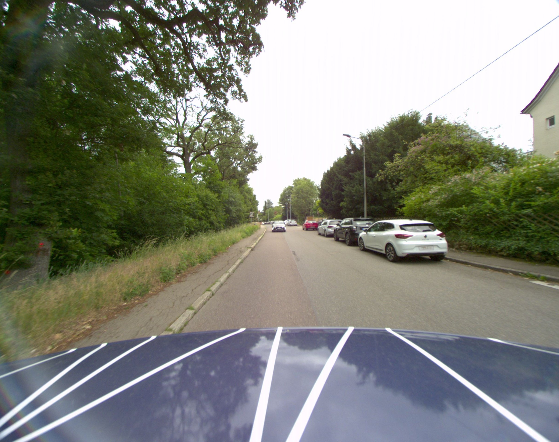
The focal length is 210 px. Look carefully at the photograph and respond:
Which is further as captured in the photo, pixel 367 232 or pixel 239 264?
pixel 367 232

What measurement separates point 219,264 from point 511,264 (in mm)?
9216

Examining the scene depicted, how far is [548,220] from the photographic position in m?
5.63

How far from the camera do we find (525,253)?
6.00m

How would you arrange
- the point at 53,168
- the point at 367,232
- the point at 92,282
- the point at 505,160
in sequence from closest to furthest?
the point at 92,282 < the point at 53,168 < the point at 367,232 < the point at 505,160

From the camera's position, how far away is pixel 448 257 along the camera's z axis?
652 centimetres

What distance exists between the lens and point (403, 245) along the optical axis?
21.6 ft

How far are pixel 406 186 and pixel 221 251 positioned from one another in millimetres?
11760

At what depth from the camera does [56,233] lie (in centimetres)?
582

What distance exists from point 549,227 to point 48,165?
14.3 metres

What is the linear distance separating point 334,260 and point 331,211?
1659cm

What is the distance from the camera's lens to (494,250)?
6802mm

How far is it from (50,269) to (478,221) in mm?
14151

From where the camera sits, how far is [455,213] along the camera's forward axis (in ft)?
28.3

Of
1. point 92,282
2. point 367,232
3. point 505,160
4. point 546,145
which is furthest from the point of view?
point 546,145

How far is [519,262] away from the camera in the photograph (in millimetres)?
6200

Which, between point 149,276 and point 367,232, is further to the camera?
point 367,232

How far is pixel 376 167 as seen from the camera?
16.0 meters

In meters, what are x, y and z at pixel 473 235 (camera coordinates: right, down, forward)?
(7.25, 0.55, 7.79)

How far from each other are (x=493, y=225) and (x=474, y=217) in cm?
58

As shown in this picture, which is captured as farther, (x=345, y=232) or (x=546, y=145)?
(x=546, y=145)

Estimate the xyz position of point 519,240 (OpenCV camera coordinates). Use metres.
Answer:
(7.19, 0.59, 6.25)

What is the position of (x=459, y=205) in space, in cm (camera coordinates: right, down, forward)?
(770, -68, 895)
